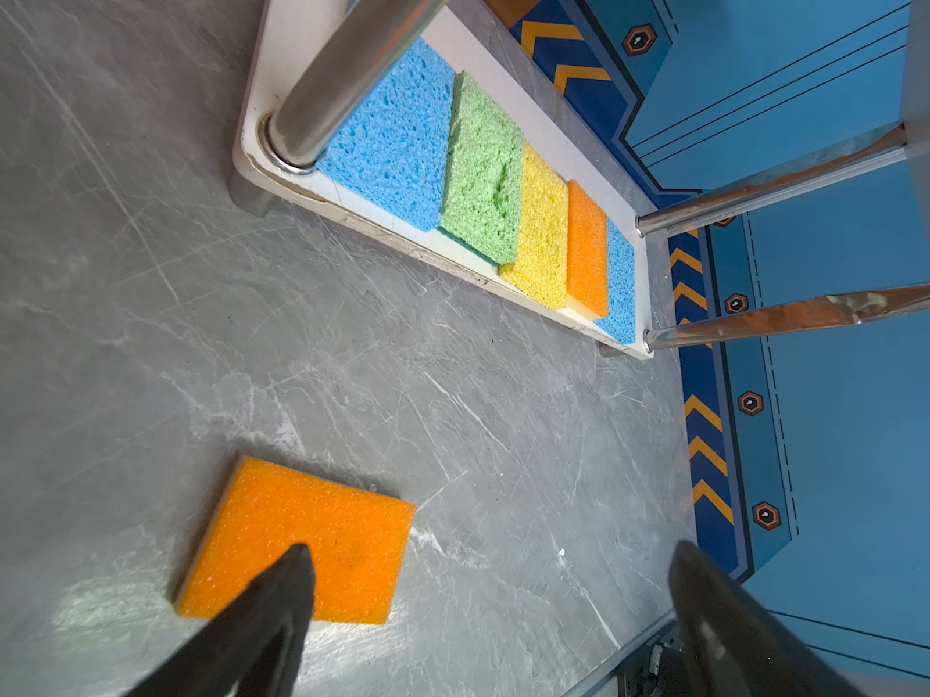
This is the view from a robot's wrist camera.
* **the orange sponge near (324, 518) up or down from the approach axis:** Down.
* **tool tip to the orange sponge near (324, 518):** 17.2 centimeters.
